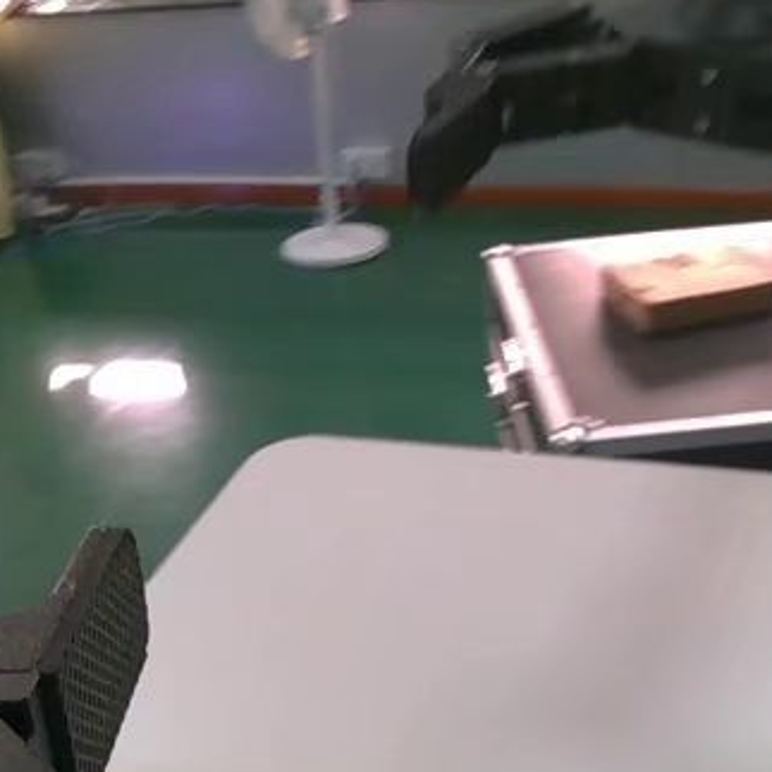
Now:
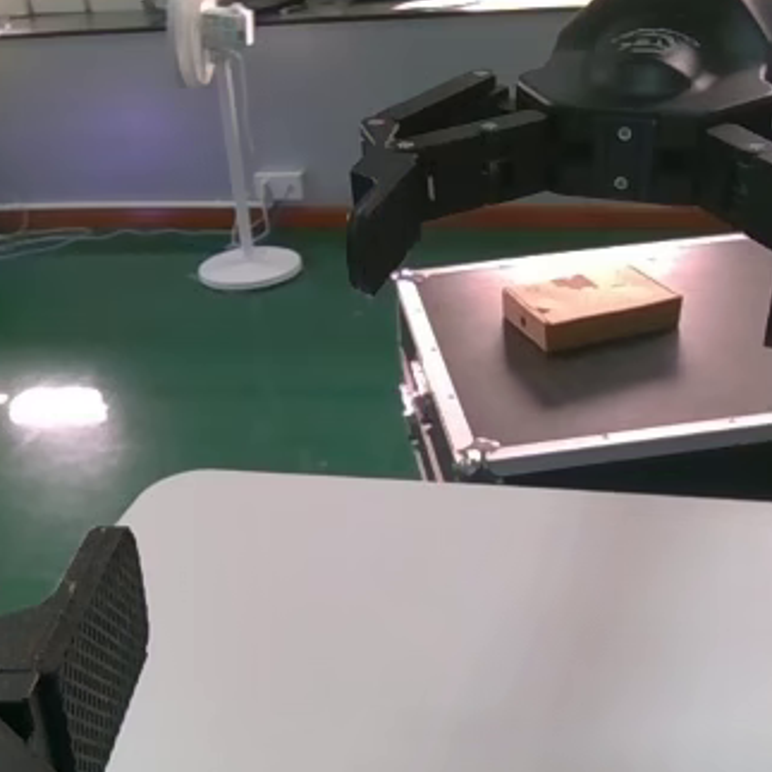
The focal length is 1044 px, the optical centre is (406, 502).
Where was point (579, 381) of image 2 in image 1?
[679, 362]
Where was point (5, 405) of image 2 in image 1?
[87, 377]
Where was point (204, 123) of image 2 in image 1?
[292, 99]
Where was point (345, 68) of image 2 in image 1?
[435, 44]
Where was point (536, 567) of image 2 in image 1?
[654, 547]
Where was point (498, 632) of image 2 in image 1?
[616, 612]
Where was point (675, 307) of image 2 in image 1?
out of view
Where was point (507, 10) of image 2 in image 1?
out of view
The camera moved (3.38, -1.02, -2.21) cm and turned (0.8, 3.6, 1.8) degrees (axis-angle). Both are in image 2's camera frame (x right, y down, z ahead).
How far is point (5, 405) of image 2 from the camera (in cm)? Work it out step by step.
In image 1: (87, 377)
Lens distortion: small
With the camera's turn undone = (87, 377) rotated by (-0.8, -3.6, -1.8) degrees = (11, 401)
Parallax in x = 11 − 5 = 6 px, too small to triangulate
Depth by eye ≈ 277.6 cm
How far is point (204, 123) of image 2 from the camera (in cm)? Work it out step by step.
In image 1: (292, 99)
Lens distortion: small
With the camera's turn undone = (292, 99) rotated by (-0.8, -3.6, -1.8) degrees = (213, 117)
Parallax in x = 213 − 204 = 9 px, too small to triangulate
Depth by eye ≈ 360.9 cm
